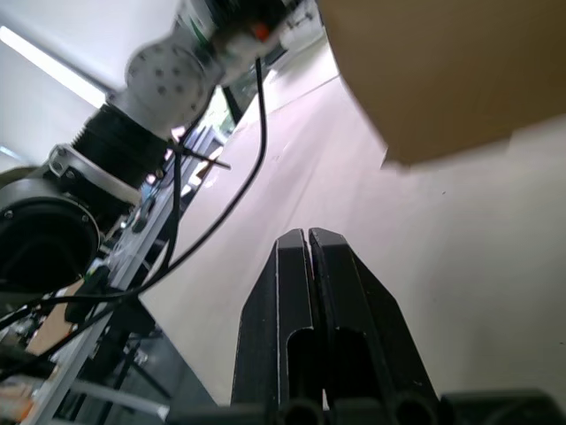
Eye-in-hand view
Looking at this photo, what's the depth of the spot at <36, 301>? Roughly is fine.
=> About 24 cm from the camera.
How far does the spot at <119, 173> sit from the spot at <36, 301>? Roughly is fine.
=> Approximately 10 cm.
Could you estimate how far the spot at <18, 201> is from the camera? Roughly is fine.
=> About 20 cm from the camera.
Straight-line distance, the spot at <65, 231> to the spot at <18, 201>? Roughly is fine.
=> I get 3 cm.
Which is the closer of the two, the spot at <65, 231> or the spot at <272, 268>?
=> Going with the spot at <272, 268>.
